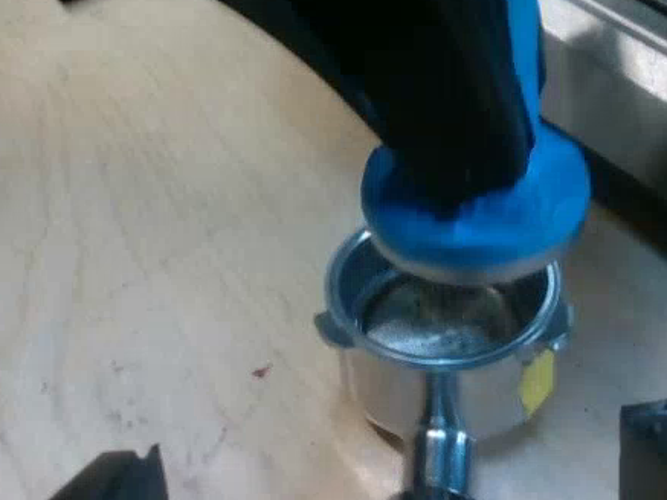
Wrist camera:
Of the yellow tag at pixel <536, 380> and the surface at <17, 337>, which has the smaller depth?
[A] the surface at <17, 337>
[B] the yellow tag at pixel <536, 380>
B
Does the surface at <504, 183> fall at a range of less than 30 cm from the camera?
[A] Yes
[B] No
A
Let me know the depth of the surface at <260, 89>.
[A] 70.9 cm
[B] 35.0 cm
B
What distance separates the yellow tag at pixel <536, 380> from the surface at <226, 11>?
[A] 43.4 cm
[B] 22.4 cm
B
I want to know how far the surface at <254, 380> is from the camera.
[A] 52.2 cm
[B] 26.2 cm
B
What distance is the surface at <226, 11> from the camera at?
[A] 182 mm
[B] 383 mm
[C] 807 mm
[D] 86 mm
B
